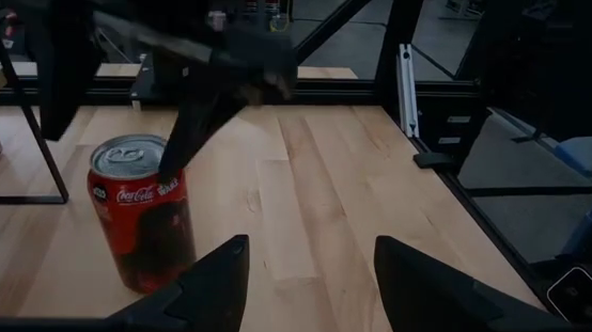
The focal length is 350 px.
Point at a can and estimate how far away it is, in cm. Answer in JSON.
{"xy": [142, 205], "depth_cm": 22.4}
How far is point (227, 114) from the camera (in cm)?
21.7
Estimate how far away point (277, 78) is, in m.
0.172
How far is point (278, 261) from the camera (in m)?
0.328
